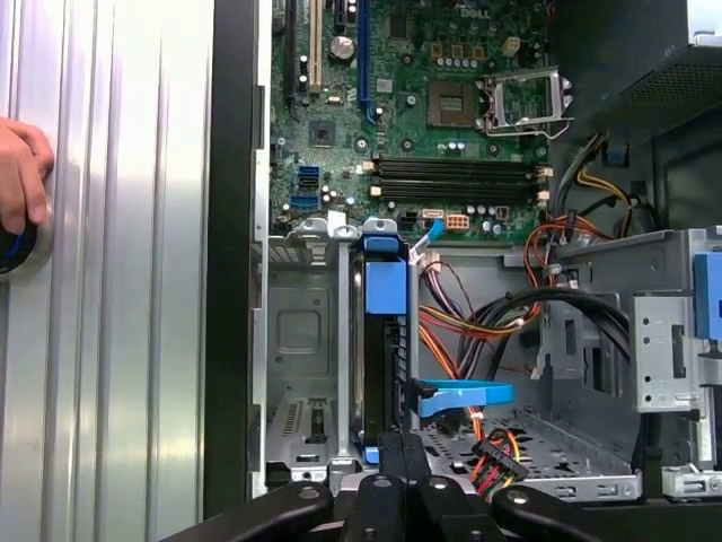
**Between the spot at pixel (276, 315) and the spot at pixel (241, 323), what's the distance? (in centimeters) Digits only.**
17.2

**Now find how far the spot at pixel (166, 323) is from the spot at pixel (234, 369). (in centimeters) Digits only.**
19.6

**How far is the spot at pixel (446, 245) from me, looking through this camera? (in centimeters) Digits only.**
38.7

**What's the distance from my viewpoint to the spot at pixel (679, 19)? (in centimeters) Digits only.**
25.8

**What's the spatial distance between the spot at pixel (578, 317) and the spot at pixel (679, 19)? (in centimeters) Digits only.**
20.0

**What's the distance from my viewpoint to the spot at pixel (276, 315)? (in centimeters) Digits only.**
37.5

